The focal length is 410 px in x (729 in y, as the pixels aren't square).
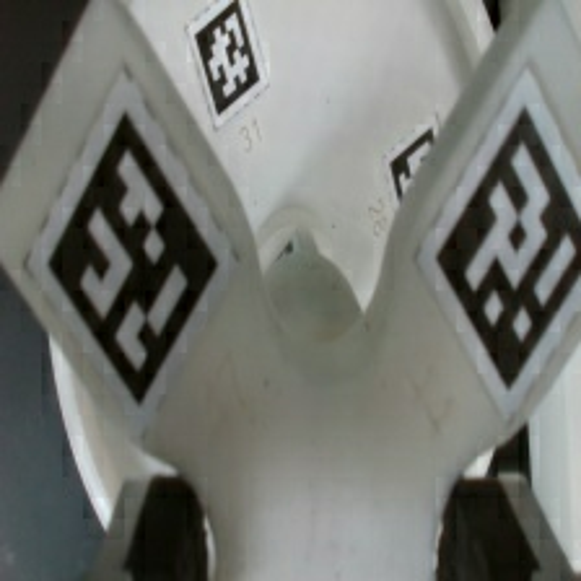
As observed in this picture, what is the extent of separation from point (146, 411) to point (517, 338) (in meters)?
0.06

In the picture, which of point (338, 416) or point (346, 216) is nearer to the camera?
point (338, 416)

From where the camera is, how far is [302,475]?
7.3 cm

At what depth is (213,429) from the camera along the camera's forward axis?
0.07 m

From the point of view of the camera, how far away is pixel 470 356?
0.07 metres

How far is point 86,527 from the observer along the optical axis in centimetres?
20.0

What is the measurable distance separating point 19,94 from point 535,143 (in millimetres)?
188

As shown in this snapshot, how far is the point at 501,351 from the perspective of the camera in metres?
0.07

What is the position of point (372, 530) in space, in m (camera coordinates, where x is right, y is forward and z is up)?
(0.014, 0.075, -0.025)

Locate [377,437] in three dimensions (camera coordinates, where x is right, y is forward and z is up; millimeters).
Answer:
(15, 72, -15)

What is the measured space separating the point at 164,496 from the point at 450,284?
54mm

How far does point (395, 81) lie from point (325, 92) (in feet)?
0.10

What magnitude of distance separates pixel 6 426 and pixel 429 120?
207 millimetres

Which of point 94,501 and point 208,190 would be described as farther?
point 94,501

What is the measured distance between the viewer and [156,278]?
0.07 meters

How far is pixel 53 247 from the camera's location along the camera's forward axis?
0.204 ft

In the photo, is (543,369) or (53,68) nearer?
(543,369)

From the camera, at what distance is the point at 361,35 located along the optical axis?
17.5 cm

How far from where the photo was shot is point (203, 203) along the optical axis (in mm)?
63

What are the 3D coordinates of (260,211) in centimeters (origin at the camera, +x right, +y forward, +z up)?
(-1.5, 18.2, 1.9)

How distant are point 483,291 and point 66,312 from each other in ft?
0.22
